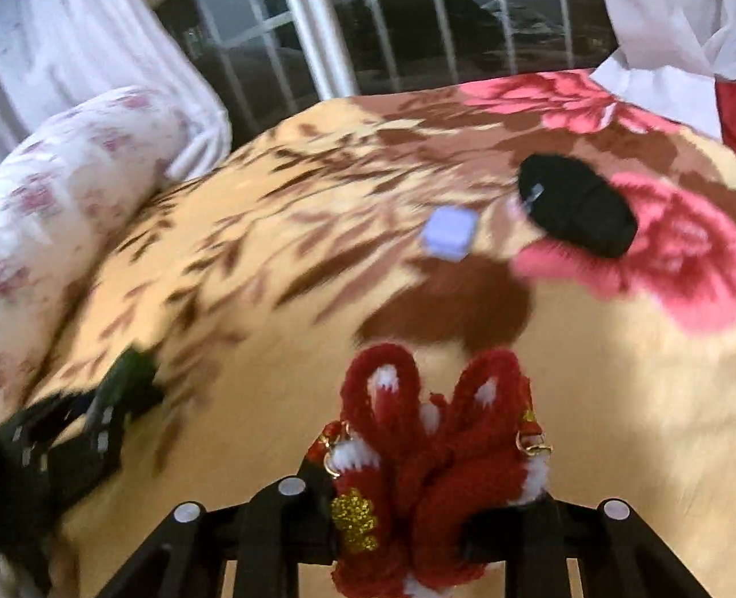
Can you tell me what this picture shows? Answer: A black gripper holds a fuzzy red and white item above a tan floral blanket, with a small lilac object and a black oval object lying farther back near a window.
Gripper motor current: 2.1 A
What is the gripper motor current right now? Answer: The gripper motor current is 2.1 A.
How far does the black oval pouch located at (574, 210) sit from the small lilac box located at (450, 235)? Use a full sentence. Answer: Between the small lilac box located at (450, 235) and the black oval pouch located at (574, 210), the distance is 3.2 inches.
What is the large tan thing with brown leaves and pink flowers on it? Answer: It looks like a blanket or bedspread.
how far away is the small lilac box located at (450, 235) from the camera in this shot
Use a full sentence. Answer: The distance between the lens and the small lilac box located at (450, 235) is 8.6 inches.
Find the depth of the black oval pouch located at (574, 210). Use a full sentence. Answer: The z-distance from the camera to the black oval pouch located at (574, 210) is 6.9 inches.
Please give distance of the surface at (388, 453) from the surface at (133, 138). Use a full sentence. Answer: The straight-line distance between the surface at (388, 453) and the surface at (133, 138) is 24.9 inches.
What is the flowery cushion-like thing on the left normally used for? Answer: It looks like a pillow or bolster, which is normally used for resting your head or body on.
